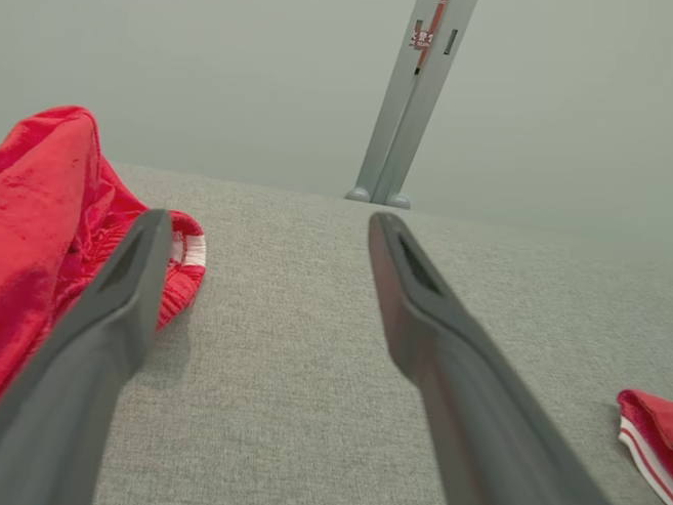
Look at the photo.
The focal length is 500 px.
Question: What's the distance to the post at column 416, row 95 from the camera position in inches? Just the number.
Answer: 28.5

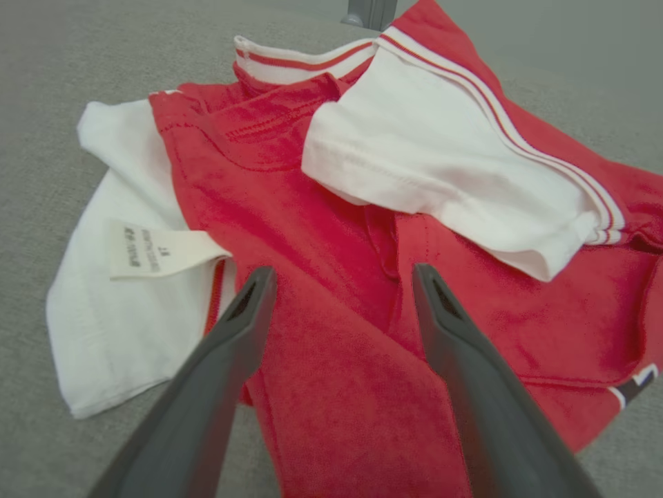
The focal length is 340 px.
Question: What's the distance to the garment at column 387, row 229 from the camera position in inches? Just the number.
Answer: 6.1

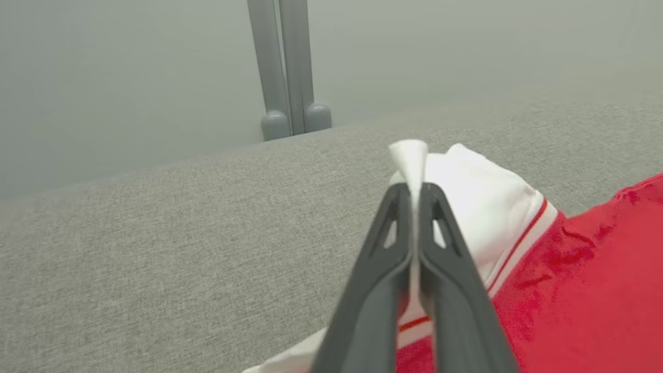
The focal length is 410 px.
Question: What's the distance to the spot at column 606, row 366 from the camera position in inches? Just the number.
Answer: 6.3

